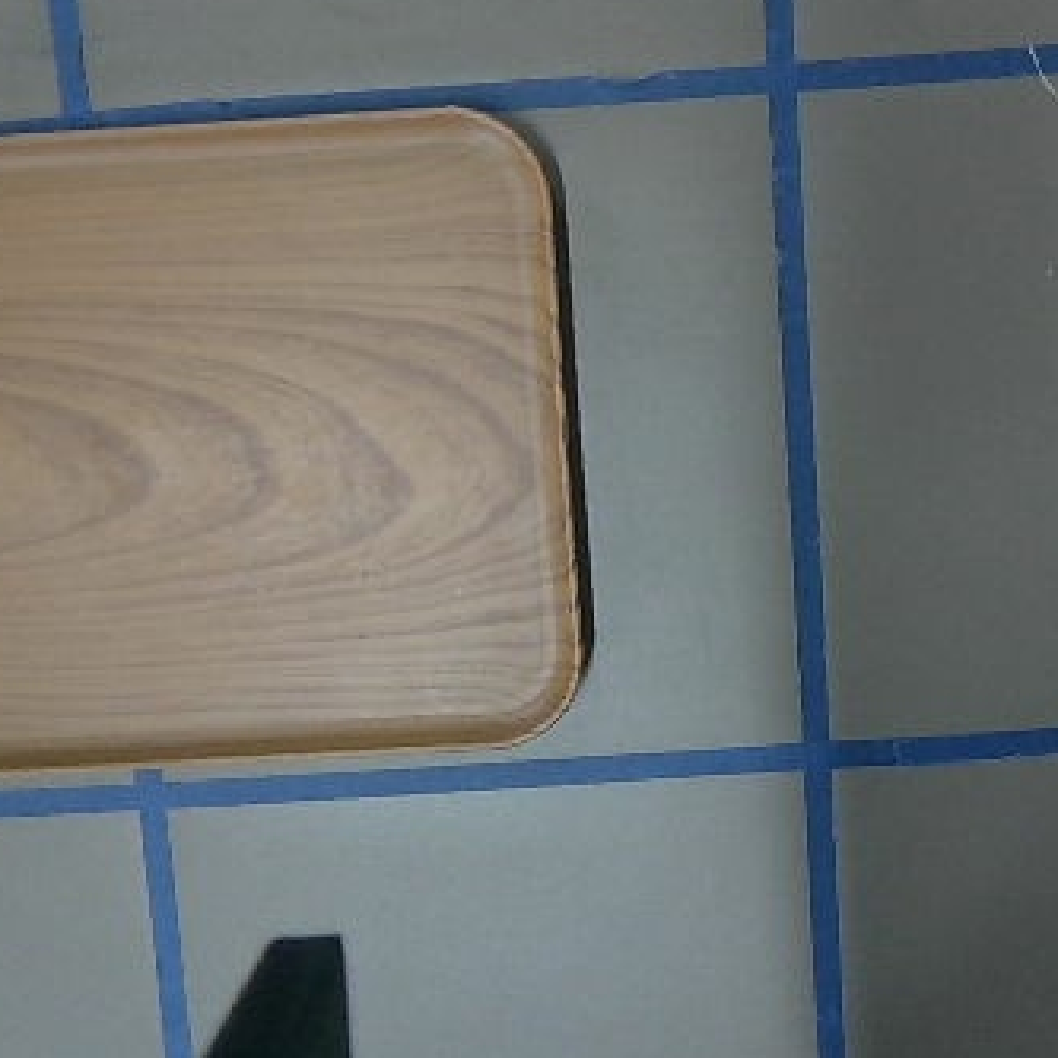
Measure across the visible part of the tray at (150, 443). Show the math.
Physical size: about 22.2 cm
Edges: (102, 134), (140, 759)
Size in pixels = sqrt((140 - 102)^2 + (759 - 134)^2) = 626 px
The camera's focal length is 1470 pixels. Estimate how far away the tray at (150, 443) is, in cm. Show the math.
Depth = focal length * physical size / size in pixels = 1470 * 22.2 / 626 = 52.1 cm
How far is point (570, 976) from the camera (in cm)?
54.2
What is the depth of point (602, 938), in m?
0.541
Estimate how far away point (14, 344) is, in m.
0.514
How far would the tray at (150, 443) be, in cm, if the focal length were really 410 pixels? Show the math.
Depth = focal length * physical size / size in pixels = 410 * 22.2 / 626 = 14.5 cm
